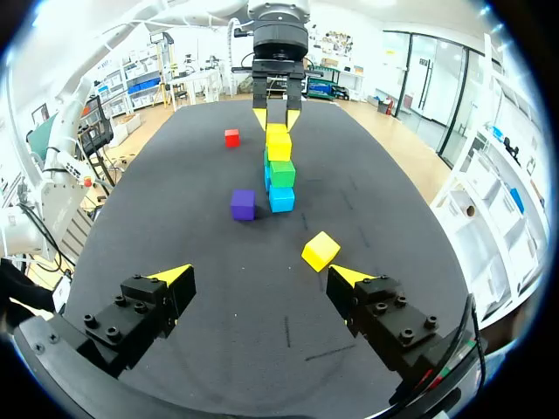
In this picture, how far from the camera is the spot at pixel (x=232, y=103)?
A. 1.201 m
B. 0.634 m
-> B
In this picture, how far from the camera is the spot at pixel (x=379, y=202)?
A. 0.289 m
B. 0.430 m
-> A
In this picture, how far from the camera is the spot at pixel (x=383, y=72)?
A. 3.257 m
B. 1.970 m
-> A
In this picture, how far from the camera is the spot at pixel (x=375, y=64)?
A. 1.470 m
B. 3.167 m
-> B
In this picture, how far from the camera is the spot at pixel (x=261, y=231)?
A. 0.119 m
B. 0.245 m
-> B
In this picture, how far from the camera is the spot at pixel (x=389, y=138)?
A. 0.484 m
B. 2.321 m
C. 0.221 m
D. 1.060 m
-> B
